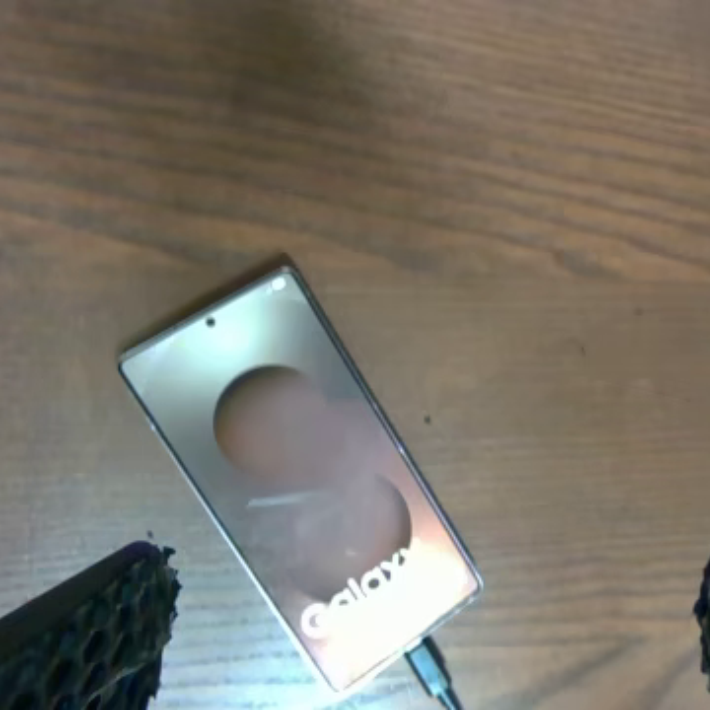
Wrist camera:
the phone seen at 247,385 left-right offset ... Left 7.8 cm.
gripper advance to level with the phone seen at 247,385 ... 15.5 cm.
